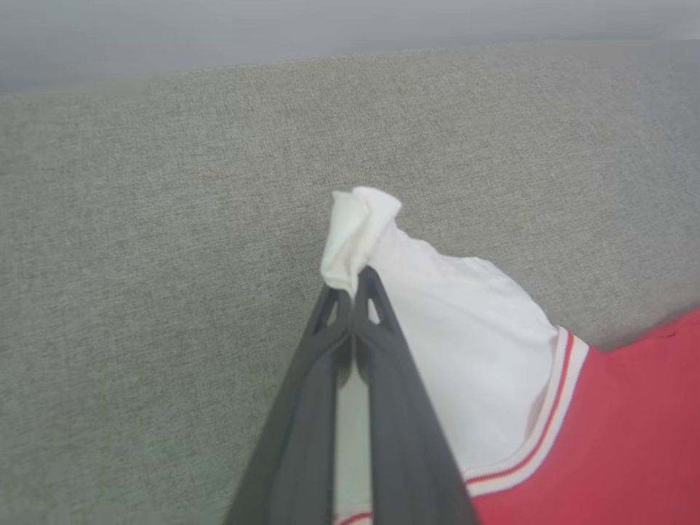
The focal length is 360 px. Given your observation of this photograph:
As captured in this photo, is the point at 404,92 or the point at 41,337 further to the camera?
the point at 404,92

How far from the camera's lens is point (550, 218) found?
0.692ft

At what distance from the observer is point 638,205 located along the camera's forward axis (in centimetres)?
22.6

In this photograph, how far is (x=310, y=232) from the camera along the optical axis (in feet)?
0.611

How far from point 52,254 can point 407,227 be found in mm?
170

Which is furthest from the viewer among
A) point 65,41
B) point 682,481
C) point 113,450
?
point 65,41

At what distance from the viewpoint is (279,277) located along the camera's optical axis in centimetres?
17.8

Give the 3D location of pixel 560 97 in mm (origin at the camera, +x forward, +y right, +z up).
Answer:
(248, 154, 121)

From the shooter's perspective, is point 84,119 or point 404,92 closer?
point 84,119

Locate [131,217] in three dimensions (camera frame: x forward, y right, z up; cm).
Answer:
(17.7, -10.6, 2.2)

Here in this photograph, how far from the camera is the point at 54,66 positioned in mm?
306

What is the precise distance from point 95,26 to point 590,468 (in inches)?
17.90

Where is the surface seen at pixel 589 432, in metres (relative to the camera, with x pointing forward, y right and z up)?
(0.171, 0.119, -0.085)

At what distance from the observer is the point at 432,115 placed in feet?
0.734

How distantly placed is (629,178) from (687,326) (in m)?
0.103

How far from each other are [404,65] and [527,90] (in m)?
0.092

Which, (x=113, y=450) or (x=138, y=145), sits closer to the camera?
(x=113, y=450)

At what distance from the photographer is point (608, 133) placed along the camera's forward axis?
24.3cm

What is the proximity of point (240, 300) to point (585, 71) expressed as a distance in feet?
1.001

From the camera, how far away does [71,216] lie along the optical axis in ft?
0.568

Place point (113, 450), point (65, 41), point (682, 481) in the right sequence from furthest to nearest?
point (65, 41)
point (682, 481)
point (113, 450)

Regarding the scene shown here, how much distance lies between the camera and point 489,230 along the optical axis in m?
0.202

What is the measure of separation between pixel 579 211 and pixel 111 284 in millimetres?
261
